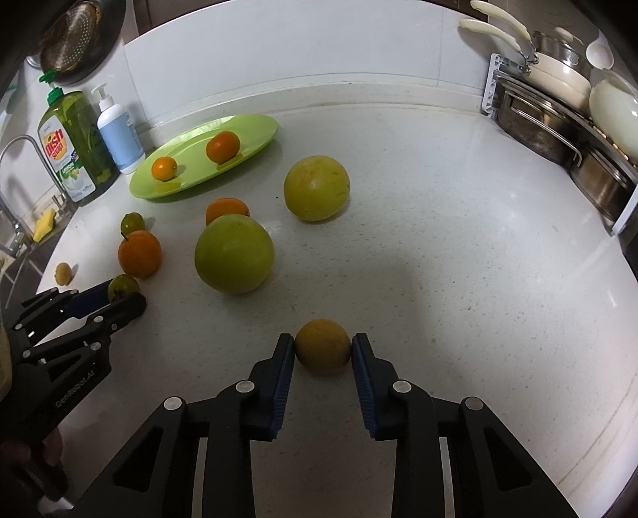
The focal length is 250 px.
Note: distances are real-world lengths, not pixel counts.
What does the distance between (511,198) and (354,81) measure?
0.342m

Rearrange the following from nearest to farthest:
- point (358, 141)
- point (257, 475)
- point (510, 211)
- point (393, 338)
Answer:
point (257, 475)
point (393, 338)
point (510, 211)
point (358, 141)

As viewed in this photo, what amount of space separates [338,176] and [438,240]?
0.091m

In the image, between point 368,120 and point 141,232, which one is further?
point 368,120

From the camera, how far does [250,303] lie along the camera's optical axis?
15.4 cm

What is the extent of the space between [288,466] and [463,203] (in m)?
0.251

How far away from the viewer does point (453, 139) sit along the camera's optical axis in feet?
0.954

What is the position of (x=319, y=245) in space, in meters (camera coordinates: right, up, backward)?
(-0.002, 0.021, -0.179)

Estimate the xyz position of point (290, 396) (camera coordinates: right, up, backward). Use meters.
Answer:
(-0.017, -0.066, -0.120)

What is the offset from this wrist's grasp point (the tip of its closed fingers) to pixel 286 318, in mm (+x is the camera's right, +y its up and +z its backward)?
(-23, 9, -18)

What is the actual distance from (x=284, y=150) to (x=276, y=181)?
0.236ft

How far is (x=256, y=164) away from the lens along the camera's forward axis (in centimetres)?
25.8

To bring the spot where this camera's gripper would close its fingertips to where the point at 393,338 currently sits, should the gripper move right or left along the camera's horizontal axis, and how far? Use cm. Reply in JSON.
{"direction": "right", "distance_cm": 4.0}

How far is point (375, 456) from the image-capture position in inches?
3.87

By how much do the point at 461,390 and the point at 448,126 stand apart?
401 mm

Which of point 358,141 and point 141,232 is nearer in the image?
point 141,232

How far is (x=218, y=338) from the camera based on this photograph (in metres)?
0.142

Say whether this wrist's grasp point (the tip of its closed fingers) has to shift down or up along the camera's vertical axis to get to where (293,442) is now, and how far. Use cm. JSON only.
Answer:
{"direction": "down", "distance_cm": 5.1}

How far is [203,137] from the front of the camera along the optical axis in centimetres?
32.0

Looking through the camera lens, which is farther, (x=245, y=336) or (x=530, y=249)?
(x=530, y=249)

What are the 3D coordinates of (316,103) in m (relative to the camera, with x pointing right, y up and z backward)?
(-0.011, 0.313, -0.371)

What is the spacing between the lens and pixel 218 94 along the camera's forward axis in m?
0.326

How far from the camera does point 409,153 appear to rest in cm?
25.8

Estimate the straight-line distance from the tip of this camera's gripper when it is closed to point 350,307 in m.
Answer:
0.031

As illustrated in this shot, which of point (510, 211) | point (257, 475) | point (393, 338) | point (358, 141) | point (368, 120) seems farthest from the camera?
point (368, 120)

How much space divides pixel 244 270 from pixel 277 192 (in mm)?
117

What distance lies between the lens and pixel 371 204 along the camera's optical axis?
20.3cm
